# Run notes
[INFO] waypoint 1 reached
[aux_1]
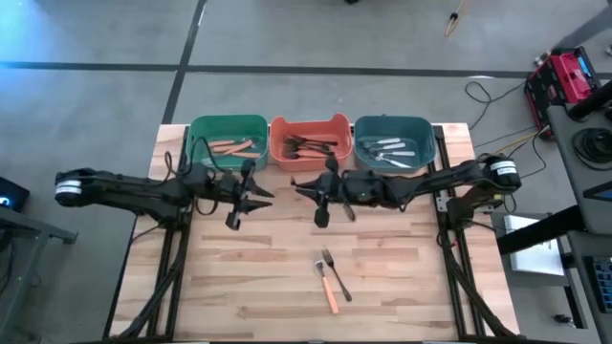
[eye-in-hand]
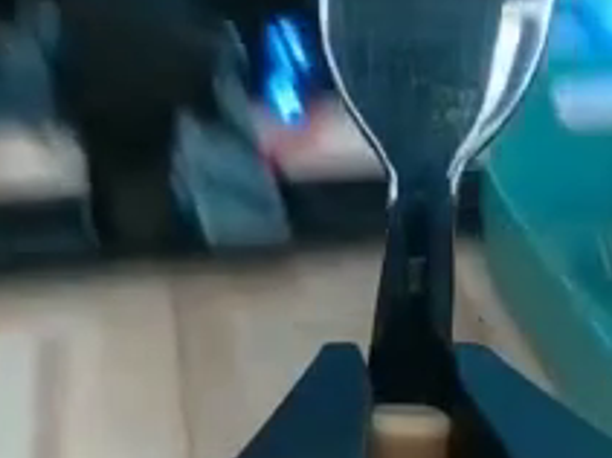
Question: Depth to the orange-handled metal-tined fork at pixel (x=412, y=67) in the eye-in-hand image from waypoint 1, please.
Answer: Around 9.8 centimeters

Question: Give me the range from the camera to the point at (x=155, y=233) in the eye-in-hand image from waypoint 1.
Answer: Around 54.2 centimeters

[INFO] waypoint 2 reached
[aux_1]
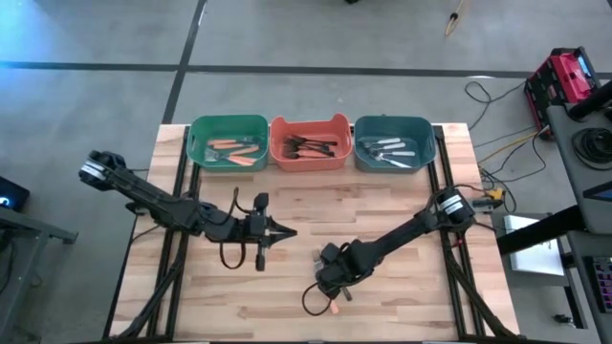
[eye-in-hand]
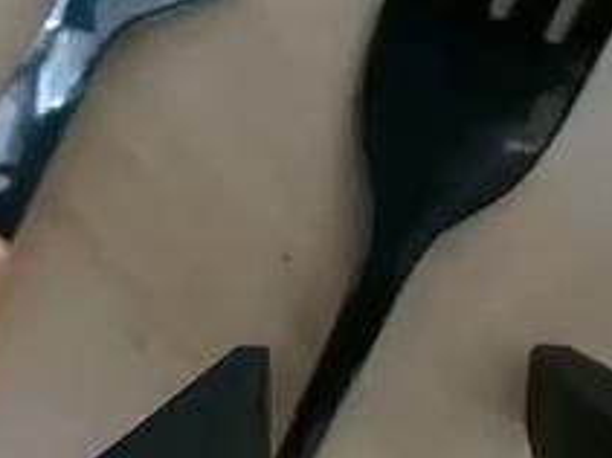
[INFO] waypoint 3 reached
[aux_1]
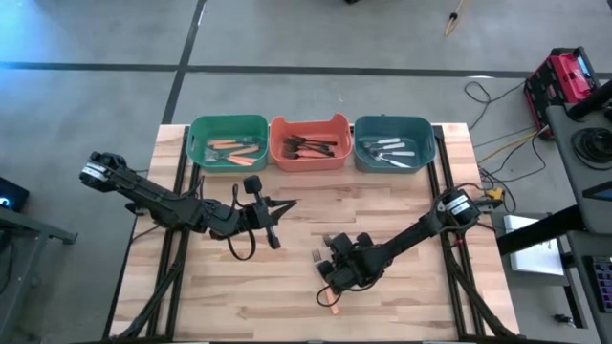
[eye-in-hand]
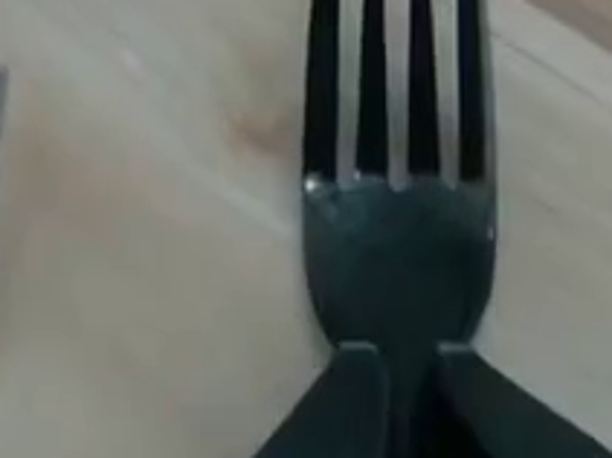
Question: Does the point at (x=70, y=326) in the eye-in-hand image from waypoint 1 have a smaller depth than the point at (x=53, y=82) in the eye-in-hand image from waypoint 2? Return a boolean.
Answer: False

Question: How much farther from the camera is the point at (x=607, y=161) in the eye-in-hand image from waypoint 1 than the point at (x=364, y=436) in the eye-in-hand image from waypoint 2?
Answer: 44.0 centimeters

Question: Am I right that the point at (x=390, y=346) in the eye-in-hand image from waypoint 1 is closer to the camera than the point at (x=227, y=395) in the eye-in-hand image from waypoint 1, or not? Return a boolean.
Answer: True

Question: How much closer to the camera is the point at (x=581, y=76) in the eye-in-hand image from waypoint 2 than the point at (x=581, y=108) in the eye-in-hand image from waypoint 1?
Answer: 43.6 centimeters

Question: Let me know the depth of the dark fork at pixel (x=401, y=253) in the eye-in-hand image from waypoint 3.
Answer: Around 10.4 centimeters

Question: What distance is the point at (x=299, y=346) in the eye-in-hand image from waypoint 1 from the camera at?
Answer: Around 48.8 centimeters

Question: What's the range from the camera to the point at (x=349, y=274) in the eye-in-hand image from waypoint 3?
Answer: Around 10.4 centimeters

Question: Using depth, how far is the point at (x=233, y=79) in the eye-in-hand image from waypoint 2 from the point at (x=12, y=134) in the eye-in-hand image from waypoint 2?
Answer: Around 2.6 centimeters

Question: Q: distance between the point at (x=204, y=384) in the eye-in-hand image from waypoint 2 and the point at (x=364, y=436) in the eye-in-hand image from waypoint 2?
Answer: Around 2.9 centimeters

